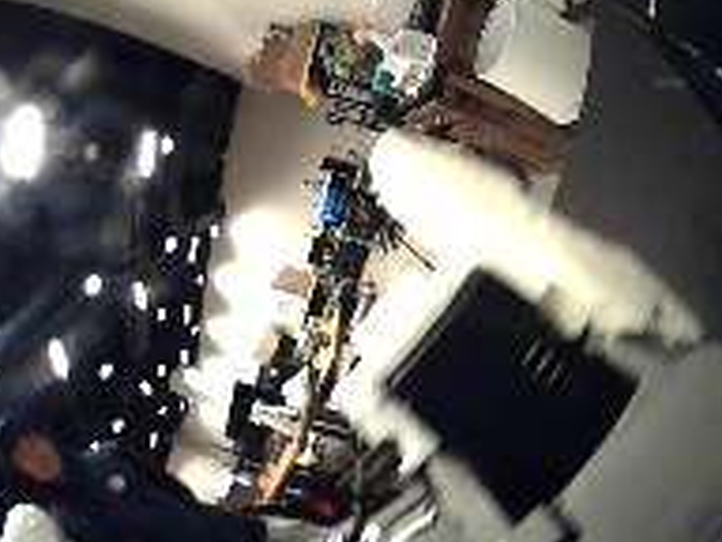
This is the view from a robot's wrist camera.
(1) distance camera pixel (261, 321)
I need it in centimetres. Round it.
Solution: 577 cm.
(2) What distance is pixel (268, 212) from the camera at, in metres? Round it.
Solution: 5.38 m.
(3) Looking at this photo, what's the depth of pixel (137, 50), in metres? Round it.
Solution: 2.22 m.
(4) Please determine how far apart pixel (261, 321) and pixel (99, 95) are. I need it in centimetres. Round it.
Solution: 499 cm.
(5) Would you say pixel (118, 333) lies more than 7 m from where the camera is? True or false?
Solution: False.
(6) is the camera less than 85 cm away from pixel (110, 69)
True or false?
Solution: False.
